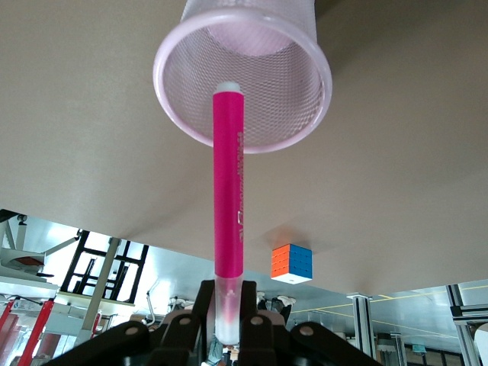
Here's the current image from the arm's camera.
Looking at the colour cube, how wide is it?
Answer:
approx. 81 millimeters
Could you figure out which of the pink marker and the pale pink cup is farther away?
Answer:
the pale pink cup
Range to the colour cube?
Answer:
approx. 560 millimeters
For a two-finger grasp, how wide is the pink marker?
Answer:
approx. 14 millimeters
